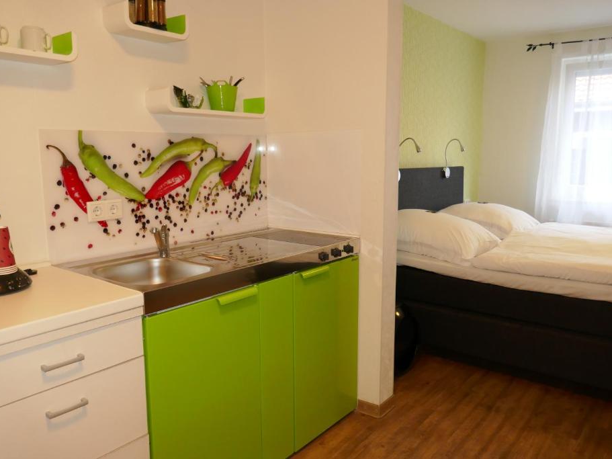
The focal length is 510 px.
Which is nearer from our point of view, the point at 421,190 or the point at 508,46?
the point at 421,190

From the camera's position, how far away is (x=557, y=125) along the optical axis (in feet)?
15.8

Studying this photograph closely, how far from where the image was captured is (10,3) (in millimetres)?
1728

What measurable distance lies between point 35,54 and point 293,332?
1433 millimetres

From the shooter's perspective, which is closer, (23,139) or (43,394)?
(43,394)

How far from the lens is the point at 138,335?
155cm

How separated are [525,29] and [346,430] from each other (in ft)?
13.2

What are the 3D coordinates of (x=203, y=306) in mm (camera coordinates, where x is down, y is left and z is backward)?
(266, 354, -1736)

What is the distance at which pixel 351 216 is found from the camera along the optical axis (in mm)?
2569

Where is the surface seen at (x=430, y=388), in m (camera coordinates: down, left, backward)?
(0.91, -0.71, -2.91)

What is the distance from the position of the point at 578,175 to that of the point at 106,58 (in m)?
4.34

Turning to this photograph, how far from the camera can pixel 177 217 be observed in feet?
7.81

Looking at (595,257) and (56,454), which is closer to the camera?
(56,454)

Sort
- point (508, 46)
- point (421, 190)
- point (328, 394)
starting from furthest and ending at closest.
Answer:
point (508, 46)
point (421, 190)
point (328, 394)

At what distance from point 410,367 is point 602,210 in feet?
9.16

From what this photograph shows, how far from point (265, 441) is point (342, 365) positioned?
59 cm

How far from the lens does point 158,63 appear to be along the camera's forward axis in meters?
2.24

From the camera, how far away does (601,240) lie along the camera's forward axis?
11.3ft

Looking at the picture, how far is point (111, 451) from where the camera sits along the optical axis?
1510mm

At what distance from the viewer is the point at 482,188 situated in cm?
551

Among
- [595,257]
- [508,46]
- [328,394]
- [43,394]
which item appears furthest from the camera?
[508,46]

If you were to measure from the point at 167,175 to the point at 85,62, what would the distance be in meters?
0.58

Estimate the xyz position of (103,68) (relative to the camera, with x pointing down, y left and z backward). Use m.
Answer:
(-0.65, 0.82, -2.04)
